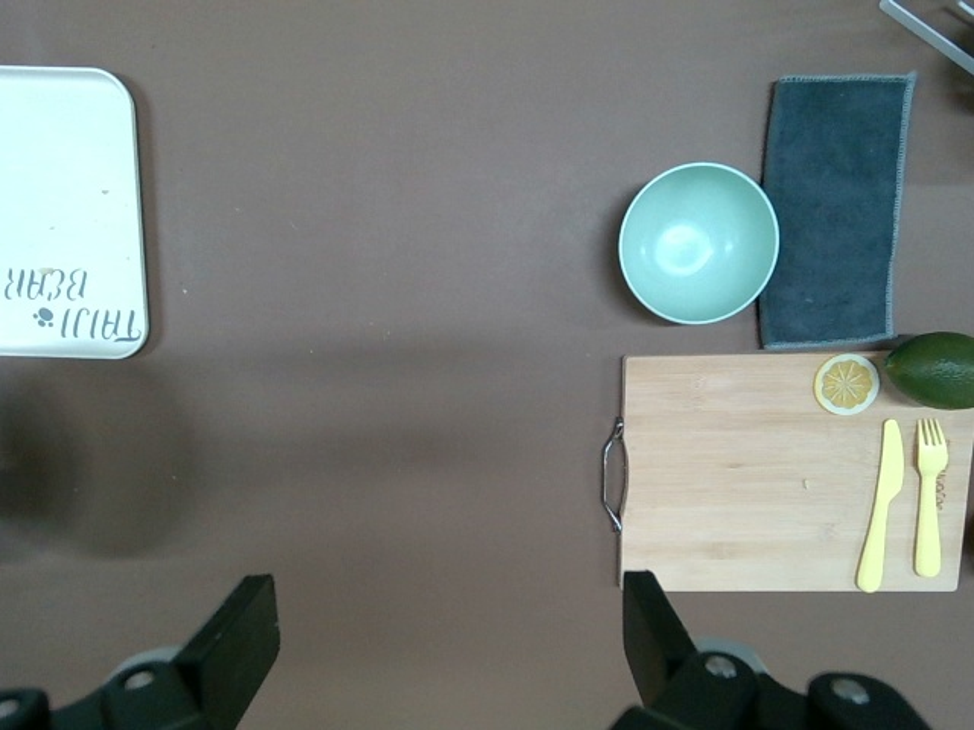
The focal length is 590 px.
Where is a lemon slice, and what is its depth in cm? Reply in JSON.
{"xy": [846, 379], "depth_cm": 54.1}
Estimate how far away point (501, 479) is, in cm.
57.8
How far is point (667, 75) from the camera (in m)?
0.519
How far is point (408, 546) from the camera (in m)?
0.591
